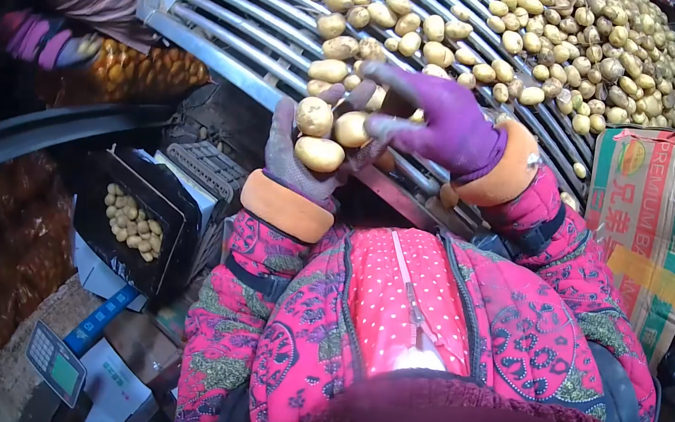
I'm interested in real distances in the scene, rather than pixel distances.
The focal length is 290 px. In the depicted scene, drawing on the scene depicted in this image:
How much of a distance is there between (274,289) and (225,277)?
0.061 meters

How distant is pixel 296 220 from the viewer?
316 millimetres

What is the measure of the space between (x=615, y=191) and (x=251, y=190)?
1.770 feet

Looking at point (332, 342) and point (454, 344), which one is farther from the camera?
point (332, 342)

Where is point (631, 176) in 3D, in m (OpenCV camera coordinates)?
(0.446, -0.072, 0.269)

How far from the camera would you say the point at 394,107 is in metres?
0.285

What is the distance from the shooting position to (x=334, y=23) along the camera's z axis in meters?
0.351

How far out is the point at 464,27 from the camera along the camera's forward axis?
34.1cm

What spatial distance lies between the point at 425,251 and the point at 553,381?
0.162 m

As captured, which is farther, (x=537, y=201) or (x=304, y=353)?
(x=537, y=201)

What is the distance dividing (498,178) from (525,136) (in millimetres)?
53

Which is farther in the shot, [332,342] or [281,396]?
[332,342]

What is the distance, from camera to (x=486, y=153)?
223mm

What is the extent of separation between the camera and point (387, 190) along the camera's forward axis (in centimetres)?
39.5

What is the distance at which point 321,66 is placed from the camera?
0.383 m

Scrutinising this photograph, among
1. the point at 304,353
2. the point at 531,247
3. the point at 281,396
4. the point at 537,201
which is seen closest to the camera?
the point at 281,396

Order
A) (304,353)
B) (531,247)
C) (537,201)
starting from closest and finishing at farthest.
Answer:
1. (304,353)
2. (537,201)
3. (531,247)

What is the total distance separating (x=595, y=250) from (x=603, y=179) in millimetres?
225

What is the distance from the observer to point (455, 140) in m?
0.226

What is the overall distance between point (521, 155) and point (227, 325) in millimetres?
339

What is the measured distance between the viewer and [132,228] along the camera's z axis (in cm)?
76.1

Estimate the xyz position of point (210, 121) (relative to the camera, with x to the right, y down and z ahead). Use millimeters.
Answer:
(-583, -412, 1180)

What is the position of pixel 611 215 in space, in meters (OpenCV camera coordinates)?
(0.435, -0.007, 0.308)
